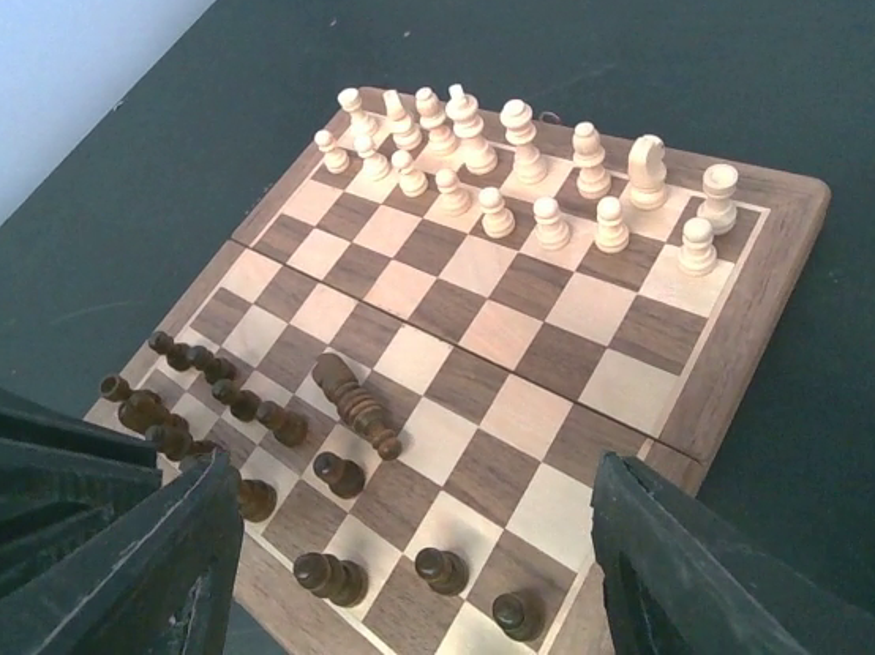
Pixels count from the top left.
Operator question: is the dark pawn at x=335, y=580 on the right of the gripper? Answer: Nope.
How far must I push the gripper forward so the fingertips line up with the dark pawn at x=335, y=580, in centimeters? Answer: Approximately 8.3 cm.
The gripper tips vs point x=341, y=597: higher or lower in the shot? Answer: Higher.
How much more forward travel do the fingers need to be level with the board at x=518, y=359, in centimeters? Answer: Approximately 16.1 cm.
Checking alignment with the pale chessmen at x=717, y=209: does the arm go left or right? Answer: Right.
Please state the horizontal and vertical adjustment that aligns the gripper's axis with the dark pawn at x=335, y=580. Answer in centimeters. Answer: Left: 2.7 cm and down: 12.7 cm.
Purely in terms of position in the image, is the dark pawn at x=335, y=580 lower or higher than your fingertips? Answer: Lower.
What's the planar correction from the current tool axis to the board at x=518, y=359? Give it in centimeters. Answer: Right: 4.8 cm and down: 8.1 cm.
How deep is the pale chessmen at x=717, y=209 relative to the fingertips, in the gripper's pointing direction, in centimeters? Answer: Approximately 18.5 cm.
